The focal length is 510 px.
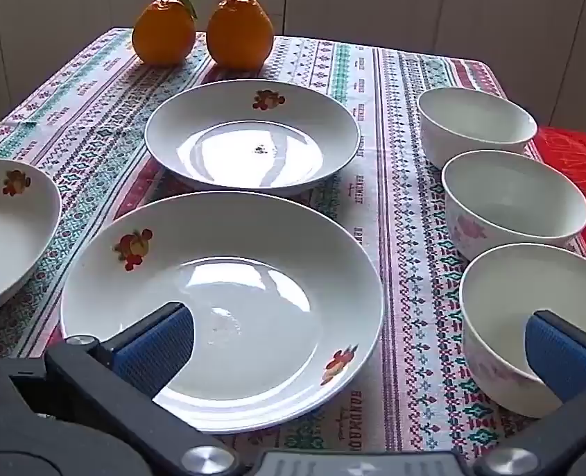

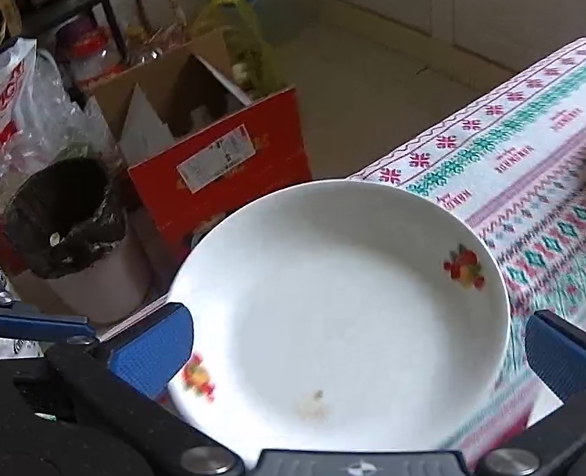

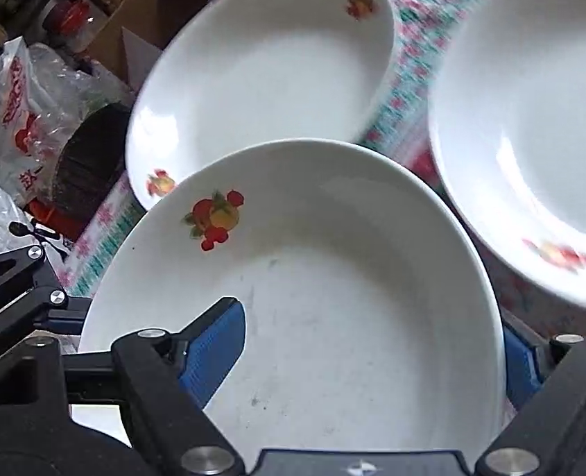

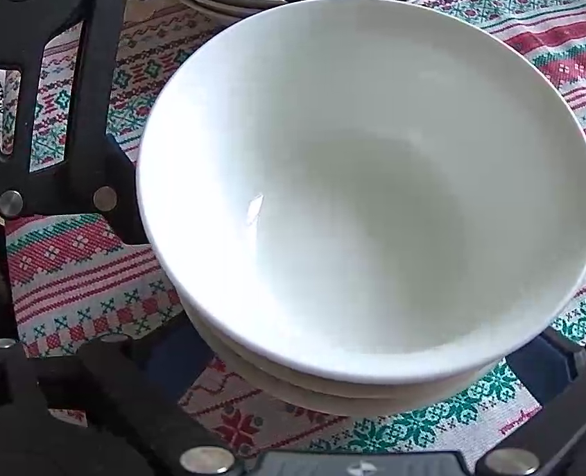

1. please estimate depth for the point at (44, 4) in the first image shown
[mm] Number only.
1168
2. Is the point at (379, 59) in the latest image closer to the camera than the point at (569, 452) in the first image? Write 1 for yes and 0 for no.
0
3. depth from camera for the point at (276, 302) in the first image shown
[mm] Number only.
314
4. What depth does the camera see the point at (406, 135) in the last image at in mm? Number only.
146
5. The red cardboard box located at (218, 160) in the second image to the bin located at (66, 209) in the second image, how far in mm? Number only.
389
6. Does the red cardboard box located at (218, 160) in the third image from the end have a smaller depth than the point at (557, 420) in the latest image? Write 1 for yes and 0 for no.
0
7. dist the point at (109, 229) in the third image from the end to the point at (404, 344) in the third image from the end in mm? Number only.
697
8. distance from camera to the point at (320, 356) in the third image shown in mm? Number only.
165
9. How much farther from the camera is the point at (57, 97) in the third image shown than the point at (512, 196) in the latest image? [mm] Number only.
984
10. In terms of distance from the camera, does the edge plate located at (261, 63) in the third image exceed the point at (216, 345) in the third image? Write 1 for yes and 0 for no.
1
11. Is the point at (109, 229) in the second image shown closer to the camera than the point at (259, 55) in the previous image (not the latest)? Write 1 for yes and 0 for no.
0
